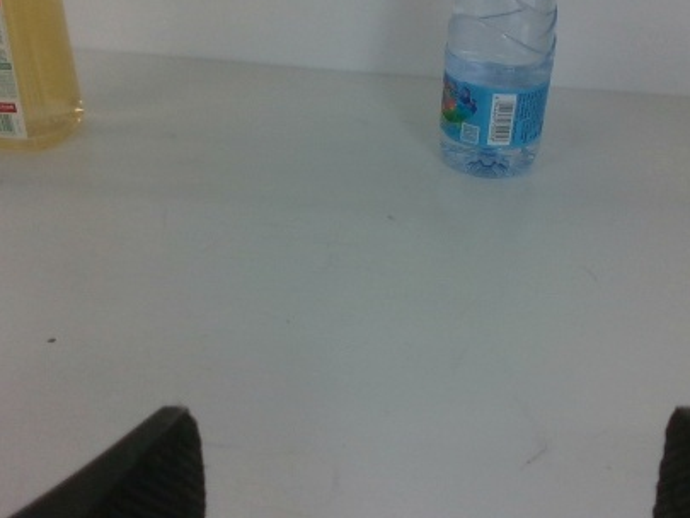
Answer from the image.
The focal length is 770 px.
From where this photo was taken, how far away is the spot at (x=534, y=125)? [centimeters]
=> approx. 46.6 cm
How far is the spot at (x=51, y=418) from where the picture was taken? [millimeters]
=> approx. 302 mm
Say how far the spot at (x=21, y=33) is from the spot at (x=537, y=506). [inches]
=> approx. 14.9 in
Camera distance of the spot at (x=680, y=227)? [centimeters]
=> approx. 43.6 cm
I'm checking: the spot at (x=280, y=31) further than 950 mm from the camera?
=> no
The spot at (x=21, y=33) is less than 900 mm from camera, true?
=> yes
